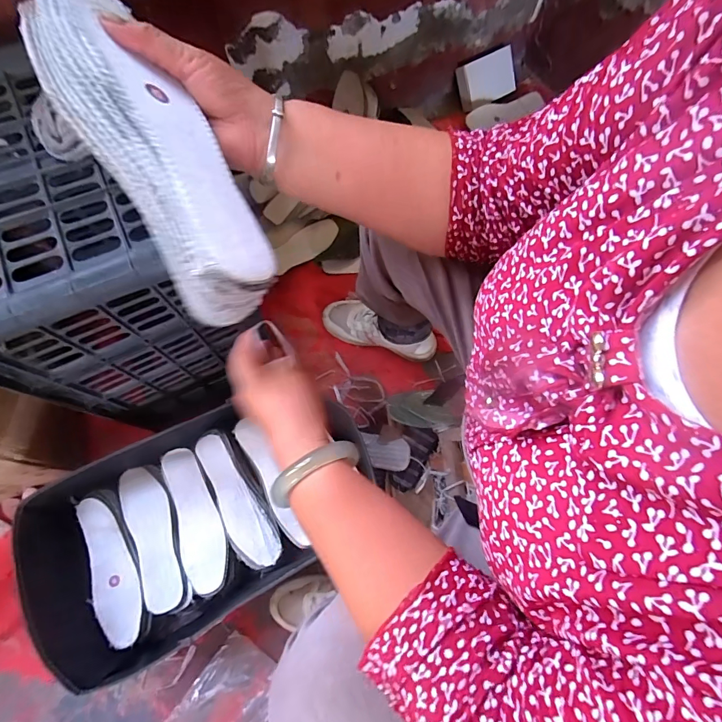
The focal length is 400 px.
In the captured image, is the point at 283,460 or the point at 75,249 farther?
the point at 75,249

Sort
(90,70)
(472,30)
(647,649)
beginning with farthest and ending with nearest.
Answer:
1. (472,30)
2. (90,70)
3. (647,649)

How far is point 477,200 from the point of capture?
0.33 metres

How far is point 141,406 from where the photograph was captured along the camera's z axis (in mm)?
643

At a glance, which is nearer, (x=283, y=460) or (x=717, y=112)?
(x=717, y=112)

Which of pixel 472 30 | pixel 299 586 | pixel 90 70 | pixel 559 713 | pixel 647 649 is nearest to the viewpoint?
pixel 647 649

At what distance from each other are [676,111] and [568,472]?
185 mm

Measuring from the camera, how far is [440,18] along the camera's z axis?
2.822 feet

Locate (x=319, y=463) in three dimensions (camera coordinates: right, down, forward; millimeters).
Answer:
(-31, 75, 291)

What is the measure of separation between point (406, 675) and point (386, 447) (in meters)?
0.50

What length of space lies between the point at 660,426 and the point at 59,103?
14.37 inches

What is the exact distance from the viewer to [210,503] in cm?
64.1

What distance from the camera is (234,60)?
68.8cm

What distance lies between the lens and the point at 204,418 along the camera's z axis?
624 millimetres

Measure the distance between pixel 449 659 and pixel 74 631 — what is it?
0.59m

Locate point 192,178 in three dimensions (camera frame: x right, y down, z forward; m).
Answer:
(-0.105, -0.114, 0.248)

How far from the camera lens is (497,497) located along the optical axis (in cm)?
26.0

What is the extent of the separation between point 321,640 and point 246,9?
2.845ft

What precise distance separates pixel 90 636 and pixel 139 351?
42.2 cm

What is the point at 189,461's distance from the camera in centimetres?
66.0

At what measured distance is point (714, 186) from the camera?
16.8 cm

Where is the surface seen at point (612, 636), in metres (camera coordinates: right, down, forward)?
(0.116, 0.127, 0.182)
